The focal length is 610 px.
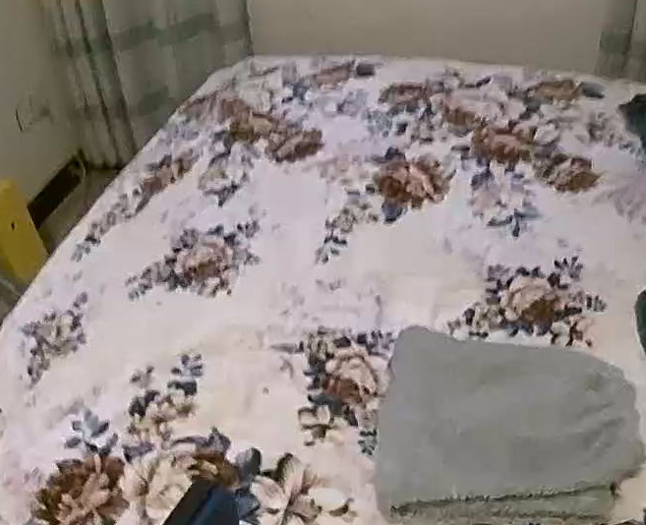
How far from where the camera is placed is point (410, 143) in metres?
1.211

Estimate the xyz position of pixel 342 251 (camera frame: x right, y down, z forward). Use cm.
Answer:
(3.2, -1.8, 98.2)

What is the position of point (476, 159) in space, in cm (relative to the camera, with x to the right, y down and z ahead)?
(29.6, -20.5, 114.0)

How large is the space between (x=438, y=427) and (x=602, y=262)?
448mm

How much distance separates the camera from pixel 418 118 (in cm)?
128.7

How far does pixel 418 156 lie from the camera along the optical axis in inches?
46.00

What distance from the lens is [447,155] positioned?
1163 millimetres

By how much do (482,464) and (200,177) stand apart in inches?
33.29

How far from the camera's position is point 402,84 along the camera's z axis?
142.2 centimetres

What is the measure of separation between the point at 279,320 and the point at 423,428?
0.308 metres

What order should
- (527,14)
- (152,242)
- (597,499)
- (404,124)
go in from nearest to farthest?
(597,499) → (152,242) → (404,124) → (527,14)

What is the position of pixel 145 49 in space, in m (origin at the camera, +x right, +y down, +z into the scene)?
(-0.616, -0.705, 1.857)

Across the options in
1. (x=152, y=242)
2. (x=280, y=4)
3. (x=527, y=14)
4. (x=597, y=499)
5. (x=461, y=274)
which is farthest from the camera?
(x=280, y=4)

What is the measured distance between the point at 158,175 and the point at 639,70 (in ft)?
4.163

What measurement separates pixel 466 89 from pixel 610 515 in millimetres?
1057

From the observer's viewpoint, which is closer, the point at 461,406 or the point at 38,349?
the point at 461,406

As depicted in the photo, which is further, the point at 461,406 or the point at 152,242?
the point at 152,242

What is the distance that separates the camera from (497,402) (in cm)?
65.7

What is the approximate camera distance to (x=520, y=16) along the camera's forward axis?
1.543 meters

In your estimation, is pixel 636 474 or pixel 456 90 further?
pixel 456 90

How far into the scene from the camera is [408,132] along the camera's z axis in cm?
124.7

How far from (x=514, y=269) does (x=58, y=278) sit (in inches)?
32.09

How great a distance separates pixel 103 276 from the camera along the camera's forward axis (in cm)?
102.8
